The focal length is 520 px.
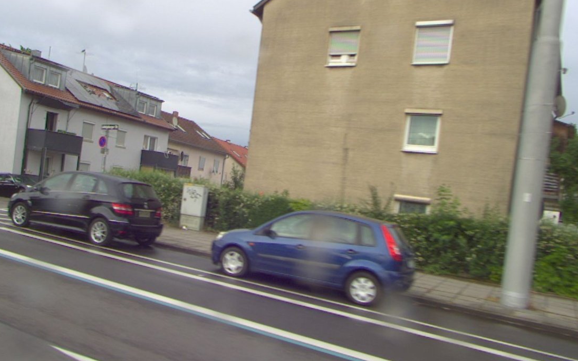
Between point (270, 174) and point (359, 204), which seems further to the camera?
point (270, 174)

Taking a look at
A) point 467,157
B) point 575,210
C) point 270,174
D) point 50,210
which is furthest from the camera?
point 270,174

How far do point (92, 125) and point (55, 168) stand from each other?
4354 mm

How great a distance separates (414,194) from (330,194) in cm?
280

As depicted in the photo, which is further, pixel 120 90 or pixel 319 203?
pixel 120 90

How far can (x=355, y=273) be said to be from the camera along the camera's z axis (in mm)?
9136

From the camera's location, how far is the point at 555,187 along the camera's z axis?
55.7 ft

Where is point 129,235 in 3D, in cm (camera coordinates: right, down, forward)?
(-352, 118, 1115)

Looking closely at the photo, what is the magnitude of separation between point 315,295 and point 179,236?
650 cm

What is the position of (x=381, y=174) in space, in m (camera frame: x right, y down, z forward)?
(2.97, -0.19, 17.71)

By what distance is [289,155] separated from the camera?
19.2m

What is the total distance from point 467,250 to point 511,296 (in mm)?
3168

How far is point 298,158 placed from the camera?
19.1 m

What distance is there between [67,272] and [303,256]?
13.1 ft

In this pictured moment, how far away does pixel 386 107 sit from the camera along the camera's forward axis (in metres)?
17.8

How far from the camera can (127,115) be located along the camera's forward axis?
38229mm

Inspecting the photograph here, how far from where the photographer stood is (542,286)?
12807mm

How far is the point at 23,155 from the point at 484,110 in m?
25.7

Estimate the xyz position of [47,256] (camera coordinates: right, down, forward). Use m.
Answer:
(-4.40, 1.33, 9.02)

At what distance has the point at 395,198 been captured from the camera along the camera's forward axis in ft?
56.9

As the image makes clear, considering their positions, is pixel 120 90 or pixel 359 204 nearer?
pixel 359 204

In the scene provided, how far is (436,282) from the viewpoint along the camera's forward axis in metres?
12.5

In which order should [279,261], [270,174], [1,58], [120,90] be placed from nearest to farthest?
1. [279,261]
2. [270,174]
3. [1,58]
4. [120,90]
